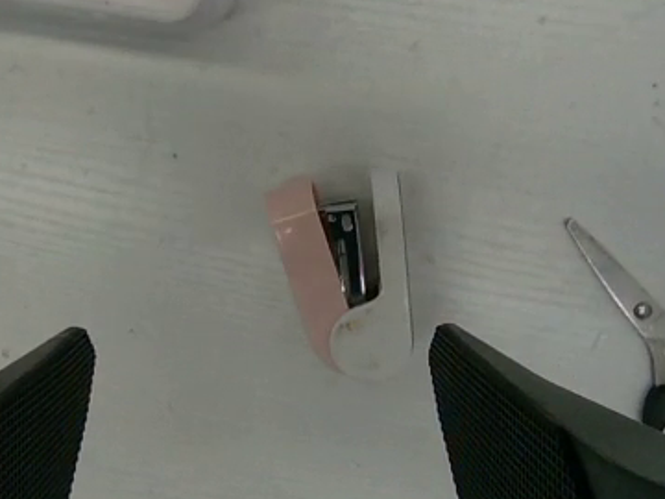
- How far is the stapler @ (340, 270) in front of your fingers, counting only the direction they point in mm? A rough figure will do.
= 55
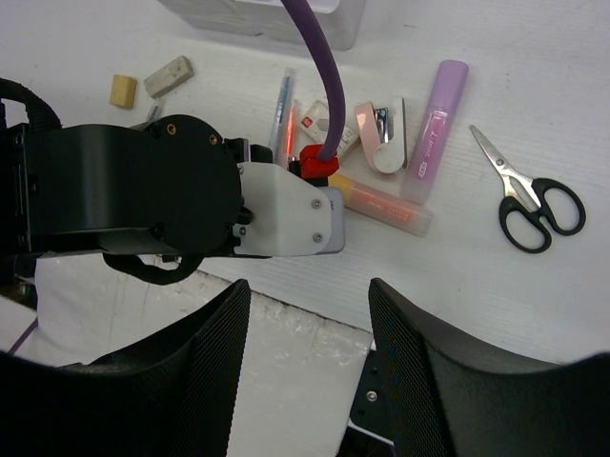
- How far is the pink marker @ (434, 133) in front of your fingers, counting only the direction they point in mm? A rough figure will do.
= 177
